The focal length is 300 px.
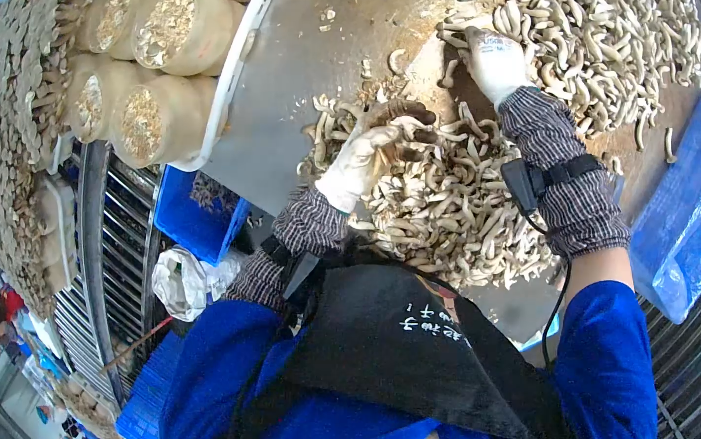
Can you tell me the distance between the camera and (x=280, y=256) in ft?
1.255

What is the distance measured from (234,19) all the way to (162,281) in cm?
120.9

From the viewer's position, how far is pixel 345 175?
0.376m

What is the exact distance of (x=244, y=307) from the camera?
1.090 feet

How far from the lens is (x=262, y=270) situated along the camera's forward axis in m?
0.376

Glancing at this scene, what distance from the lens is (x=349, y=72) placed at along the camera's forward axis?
45.0cm

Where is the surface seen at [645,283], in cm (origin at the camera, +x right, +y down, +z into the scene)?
(70.7, 16.7, 45.4)

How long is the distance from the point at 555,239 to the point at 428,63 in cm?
33.5

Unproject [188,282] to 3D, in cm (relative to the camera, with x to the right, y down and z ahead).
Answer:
(-69.5, 26.1, 112.8)

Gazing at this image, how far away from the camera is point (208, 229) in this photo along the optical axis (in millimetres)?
1375

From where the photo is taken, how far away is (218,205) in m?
1.406

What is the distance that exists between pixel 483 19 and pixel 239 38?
0.390 metres

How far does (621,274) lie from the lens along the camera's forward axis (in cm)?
22.3

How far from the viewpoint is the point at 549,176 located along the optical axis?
0.298 metres

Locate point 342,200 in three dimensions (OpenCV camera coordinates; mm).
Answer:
(-11, -25, 400)
